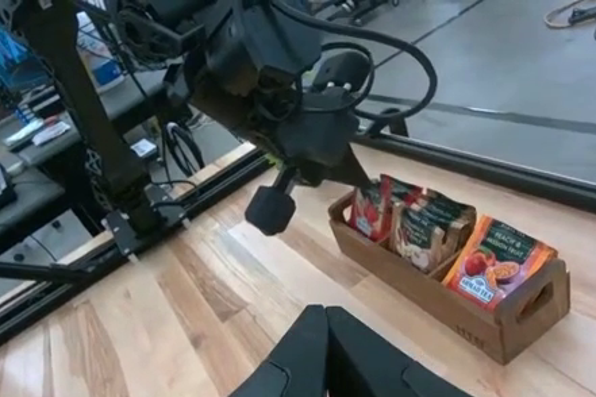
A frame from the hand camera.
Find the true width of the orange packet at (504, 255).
about 6 cm

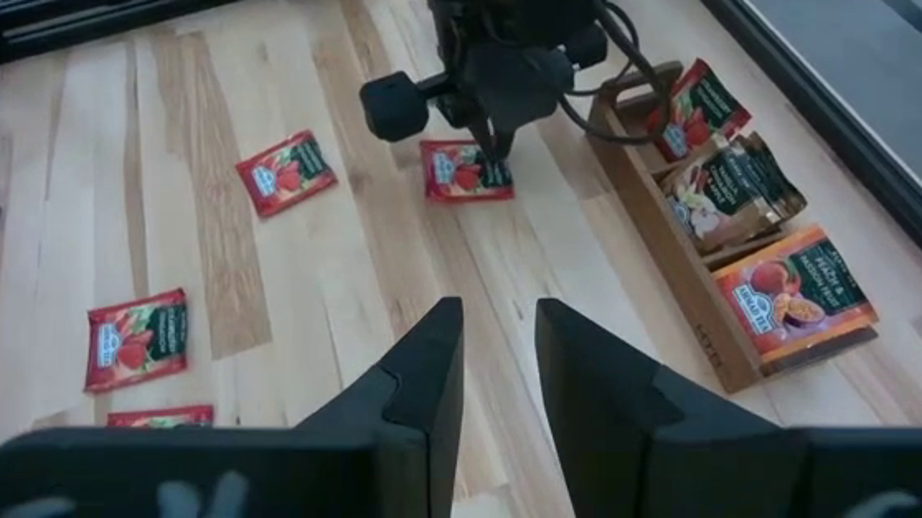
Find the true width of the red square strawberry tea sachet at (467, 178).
about 7 cm

